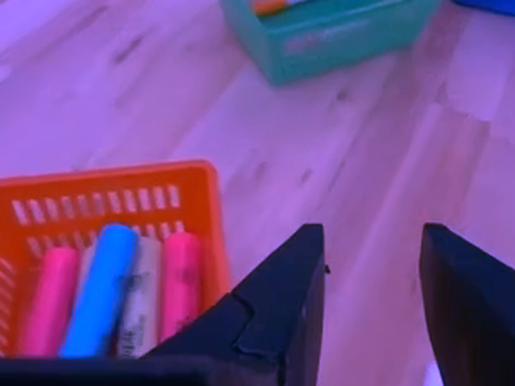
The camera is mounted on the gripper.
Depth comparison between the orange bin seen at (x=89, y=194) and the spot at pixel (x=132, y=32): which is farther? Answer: The spot at pixel (x=132, y=32)
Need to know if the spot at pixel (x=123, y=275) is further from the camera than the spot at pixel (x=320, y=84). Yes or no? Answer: No
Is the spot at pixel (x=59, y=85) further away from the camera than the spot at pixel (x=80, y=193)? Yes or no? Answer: Yes
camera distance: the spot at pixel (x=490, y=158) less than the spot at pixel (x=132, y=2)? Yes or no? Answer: Yes
